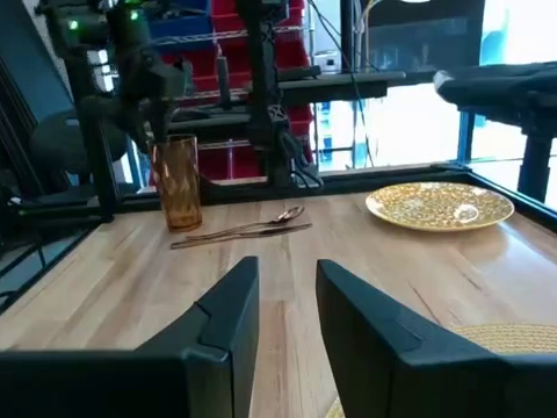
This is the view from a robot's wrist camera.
[request] am i right that pixel (0, 246) is further from camera than the tumbler located at (178, 184)
[reply] yes
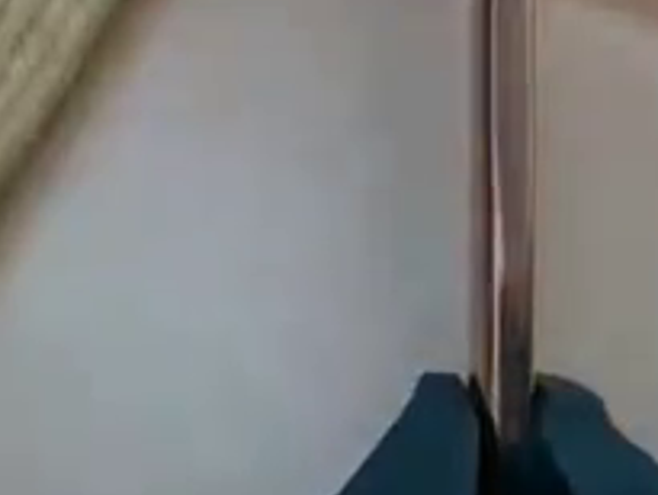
[request] am i right that pixel (210, 56) is further from camera than pixel (470, 400)
[reply] yes
